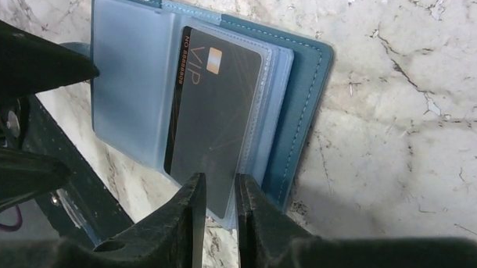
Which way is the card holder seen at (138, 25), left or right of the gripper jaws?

Left

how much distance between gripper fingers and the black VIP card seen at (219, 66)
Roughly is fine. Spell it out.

Five centimetres

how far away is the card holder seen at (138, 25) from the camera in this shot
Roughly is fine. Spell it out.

Nineteen centimetres

